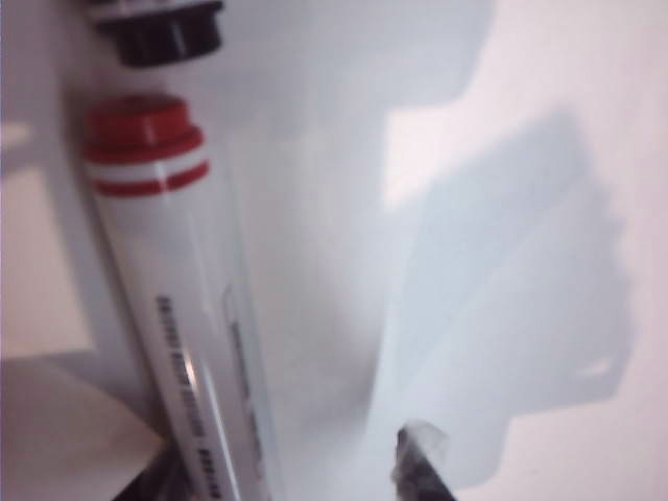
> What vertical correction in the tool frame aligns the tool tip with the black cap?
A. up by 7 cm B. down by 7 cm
A
